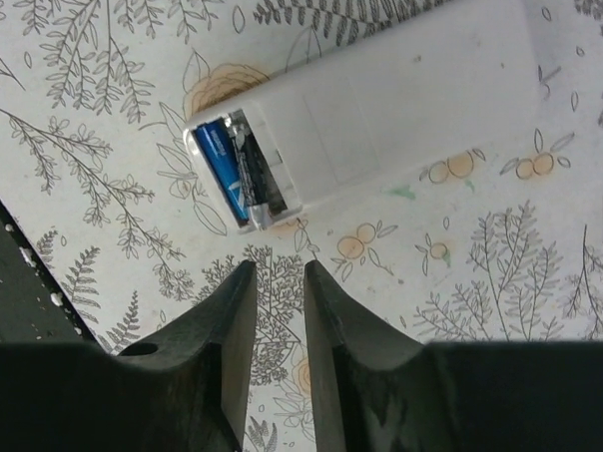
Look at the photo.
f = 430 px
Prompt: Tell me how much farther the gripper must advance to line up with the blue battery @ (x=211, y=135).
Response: 5.0 cm

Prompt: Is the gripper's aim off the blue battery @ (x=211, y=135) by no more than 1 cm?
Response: no

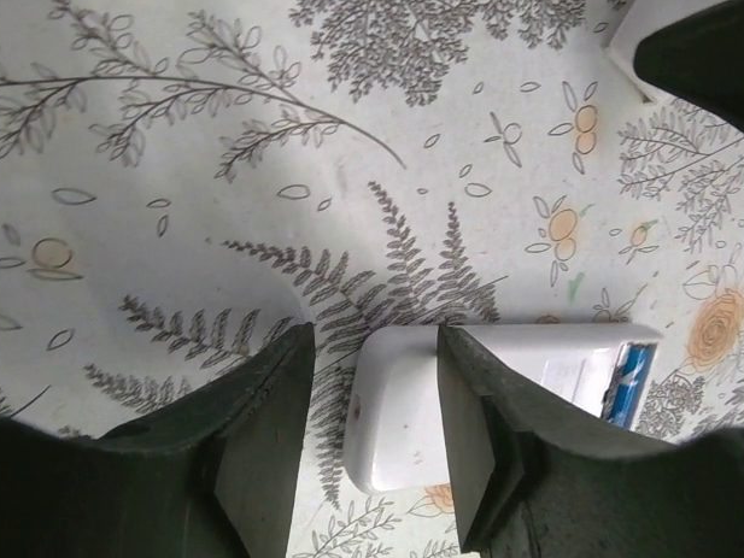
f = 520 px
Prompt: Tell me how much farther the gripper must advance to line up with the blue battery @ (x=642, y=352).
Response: 2.8 cm

